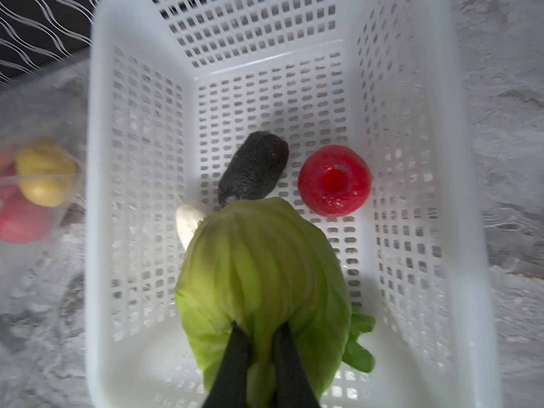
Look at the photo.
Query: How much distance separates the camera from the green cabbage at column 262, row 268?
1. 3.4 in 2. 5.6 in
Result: 1
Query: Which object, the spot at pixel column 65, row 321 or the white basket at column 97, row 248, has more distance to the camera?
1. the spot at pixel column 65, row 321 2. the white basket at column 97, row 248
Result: 1
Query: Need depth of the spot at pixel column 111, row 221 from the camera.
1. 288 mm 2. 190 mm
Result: 2
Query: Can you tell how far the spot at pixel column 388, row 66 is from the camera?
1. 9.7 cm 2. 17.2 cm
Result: 2
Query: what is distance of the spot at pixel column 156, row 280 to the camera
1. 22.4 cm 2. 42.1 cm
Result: 1
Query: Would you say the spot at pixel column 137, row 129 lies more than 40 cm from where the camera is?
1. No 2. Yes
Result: 1
